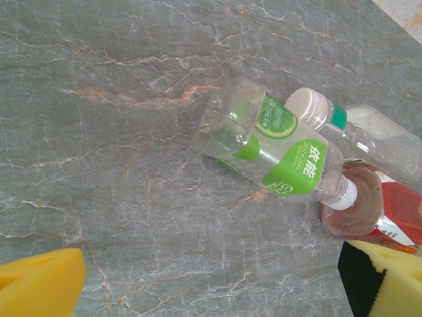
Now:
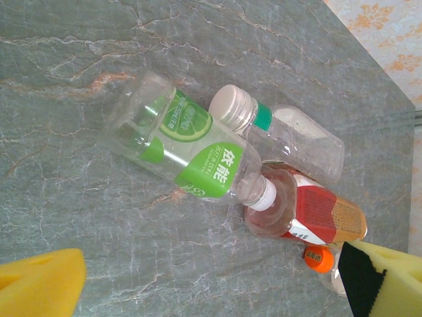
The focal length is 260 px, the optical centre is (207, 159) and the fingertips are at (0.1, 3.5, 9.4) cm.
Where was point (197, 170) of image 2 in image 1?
[288, 165]
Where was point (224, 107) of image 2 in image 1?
[300, 109]
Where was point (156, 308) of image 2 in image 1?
[247, 306]
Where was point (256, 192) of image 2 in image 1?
[338, 190]
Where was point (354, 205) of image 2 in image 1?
out of view
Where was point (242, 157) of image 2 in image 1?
[326, 153]
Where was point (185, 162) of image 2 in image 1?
[277, 158]
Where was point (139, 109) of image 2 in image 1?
[237, 109]
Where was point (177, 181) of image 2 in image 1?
[265, 179]
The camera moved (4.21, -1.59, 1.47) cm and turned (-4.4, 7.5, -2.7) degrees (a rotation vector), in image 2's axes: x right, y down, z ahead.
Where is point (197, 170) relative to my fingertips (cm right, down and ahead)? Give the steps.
Same point in image 1: (288, 165)
Lens distortion: small
Corrected for the turn = (288, 165) rotated by (4.4, -7.5, 2.7) degrees = (252, 148)
Disparity in x = 252 - 197 = 55 px
Pixels from centre = 252 - 207 = 45 px
Depth = (focal length × move right - pixels from centre × move ahead) / disparity = (260 × 4.21 - 45 × 1.47) / 55 = (1094.6 - 66.15) / 55 = 1028.45 / 55 = 18.7 cm
Right of the camera = (x - centre x) × depth / focal length = (197 - 207) × 18.7 / 260 = -0.7 cm
Down from the camera = (y - centre y) × depth / focal length = (170 - 159) × 18.7 / 260 = 0.8 cm
Offset = (right, down, depth) - fingertips = (-0.7, 0.8, 18.7) - (0.1, 3.5, 9.4) = (-0.8, -2.7, 9.3) cm
Would the fingertips close on that exact spot? no
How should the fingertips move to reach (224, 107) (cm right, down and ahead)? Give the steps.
Same point in image 1: (300, 109)
Lens distortion: small
Corrected for the turn = (300, 109) rotated by (4.4, -7.5, 2.7) degrees = (267, 94)
Disparity in x = 267 - 224 = 43 px
Pixels from centre = 267 - 207 = 60 px
Depth = (focal length × move right - pixels from centre × move ahead) / disparity = (260 × 4.21 - 60 × 1.47) / 43 = (1094.6 - 88.2) / 43 = 1006.4 / 43 = 23.4 cm
Right of the camera = (x - centre x) × depth / focal length = (224 - 207) × 23.4 / 260 = 1.5 cm
Down from the camera = (y - centre y) × depth / focal length = (107 - 159) × 23.4 / 260 = -4.7 cm
Offset = (right, down, depth) - fingertips = (1.5, -4.7, 23.4) - (0.1, 3.5, 9.4) = (1.4, -8.2, 14.0) cm
Would the fingertips close on that exact spot? no
